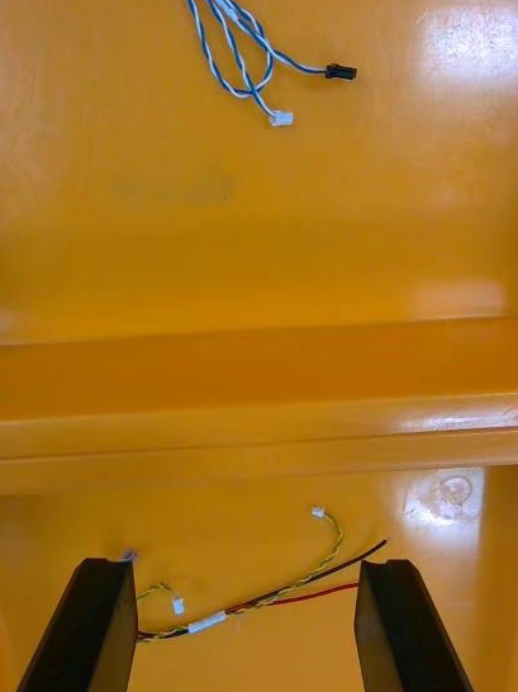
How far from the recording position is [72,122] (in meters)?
0.196

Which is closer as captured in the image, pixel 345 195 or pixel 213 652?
pixel 345 195

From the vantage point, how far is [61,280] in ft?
0.717

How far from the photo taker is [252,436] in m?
0.175

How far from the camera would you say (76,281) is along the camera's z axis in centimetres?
21.9

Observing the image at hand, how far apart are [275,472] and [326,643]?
0.609 feet

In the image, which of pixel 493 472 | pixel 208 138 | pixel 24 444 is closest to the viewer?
pixel 24 444

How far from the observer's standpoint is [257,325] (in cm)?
23.0

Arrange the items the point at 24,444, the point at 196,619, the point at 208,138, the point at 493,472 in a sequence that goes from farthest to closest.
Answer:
the point at 196,619
the point at 493,472
the point at 208,138
the point at 24,444

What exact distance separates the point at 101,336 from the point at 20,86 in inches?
4.21

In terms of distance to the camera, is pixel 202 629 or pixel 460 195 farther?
pixel 202 629

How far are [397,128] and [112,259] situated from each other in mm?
132

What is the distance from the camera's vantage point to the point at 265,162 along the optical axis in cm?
20.5

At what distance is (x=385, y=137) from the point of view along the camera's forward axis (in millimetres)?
204

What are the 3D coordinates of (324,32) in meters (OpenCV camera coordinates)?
(0.026, -0.121, 0.189)

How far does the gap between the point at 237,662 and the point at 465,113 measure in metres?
0.321

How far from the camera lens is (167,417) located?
0.171 m

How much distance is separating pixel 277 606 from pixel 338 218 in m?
0.221

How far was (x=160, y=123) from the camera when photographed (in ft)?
0.649

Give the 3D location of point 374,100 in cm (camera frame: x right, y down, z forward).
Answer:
(4.6, -9.9, 19.9)

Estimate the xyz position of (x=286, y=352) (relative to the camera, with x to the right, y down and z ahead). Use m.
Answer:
(0.011, 0.003, 0.208)

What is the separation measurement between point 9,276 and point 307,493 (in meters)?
0.180
